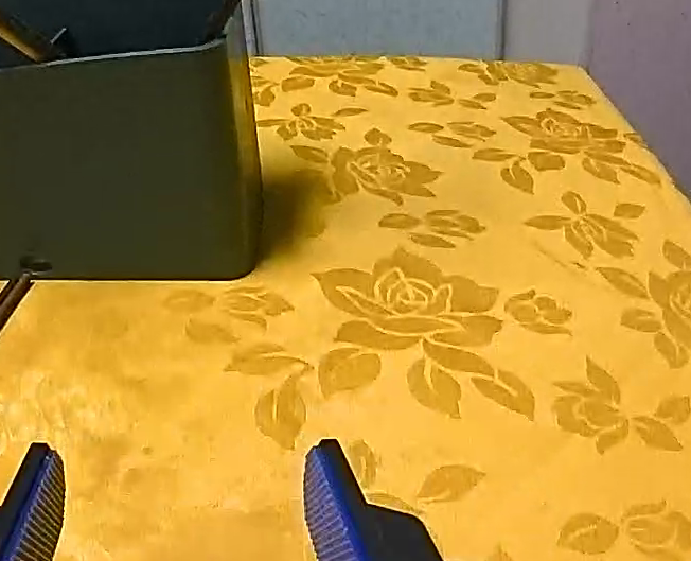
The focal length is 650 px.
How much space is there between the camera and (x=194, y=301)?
28.8cm

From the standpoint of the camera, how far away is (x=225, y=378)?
253 millimetres

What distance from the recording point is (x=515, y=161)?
0.385 metres

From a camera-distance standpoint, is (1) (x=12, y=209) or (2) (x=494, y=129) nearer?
(1) (x=12, y=209)

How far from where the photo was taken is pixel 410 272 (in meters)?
0.305

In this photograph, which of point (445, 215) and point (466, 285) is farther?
point (445, 215)

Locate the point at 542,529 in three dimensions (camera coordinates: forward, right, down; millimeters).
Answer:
(204, 70, 81)

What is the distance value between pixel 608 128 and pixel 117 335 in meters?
0.351

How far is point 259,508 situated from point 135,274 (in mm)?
139

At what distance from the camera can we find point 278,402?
0.801 ft

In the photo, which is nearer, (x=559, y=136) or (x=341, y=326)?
(x=341, y=326)

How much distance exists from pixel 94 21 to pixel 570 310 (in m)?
0.246

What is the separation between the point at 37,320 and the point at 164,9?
0.153 meters

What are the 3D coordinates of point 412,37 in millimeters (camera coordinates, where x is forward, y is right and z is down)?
(953, 116, -367)

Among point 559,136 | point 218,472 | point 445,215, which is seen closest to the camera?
point 218,472

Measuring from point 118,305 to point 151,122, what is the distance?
8.9 cm

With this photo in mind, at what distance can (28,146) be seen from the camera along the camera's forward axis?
24.8 centimetres

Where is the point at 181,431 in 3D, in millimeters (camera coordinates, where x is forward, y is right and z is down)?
(231, -59, 56)

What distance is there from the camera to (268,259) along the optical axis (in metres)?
0.311

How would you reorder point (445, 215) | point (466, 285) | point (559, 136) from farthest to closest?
1. point (559, 136)
2. point (445, 215)
3. point (466, 285)

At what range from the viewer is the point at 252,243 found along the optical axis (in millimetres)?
298

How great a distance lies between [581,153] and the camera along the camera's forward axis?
39.5 centimetres

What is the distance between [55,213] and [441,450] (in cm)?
19.3
